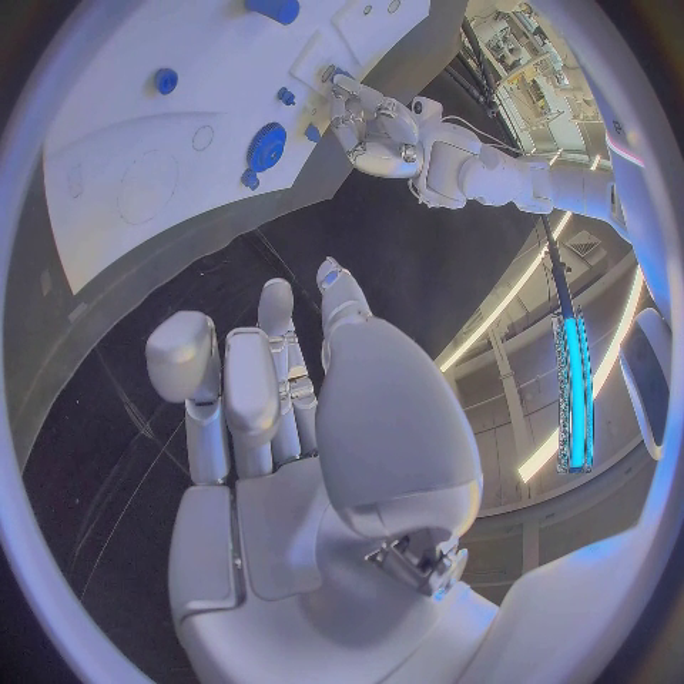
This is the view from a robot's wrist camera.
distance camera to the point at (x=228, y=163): 166 mm
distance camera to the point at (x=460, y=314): 1124 mm
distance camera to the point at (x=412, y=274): 1004 mm
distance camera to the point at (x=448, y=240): 924 mm
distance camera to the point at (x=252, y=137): 164 mm
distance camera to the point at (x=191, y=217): 179 mm
